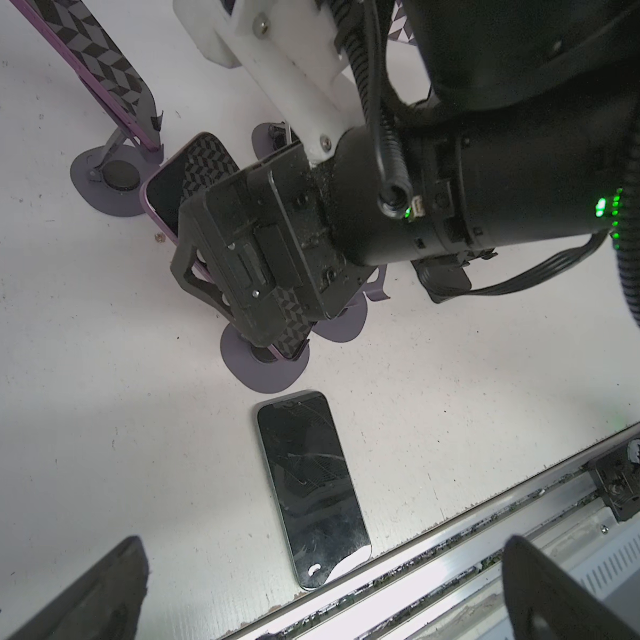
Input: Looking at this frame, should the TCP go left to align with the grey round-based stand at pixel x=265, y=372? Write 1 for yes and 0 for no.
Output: 1
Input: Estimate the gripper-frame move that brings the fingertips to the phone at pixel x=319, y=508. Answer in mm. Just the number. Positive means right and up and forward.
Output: [+8, -174, +157]
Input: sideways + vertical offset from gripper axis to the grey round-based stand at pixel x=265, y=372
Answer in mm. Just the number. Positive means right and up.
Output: [-41, -90]
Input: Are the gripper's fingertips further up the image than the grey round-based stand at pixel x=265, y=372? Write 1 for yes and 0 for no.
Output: 0
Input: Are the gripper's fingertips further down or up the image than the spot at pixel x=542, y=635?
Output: up
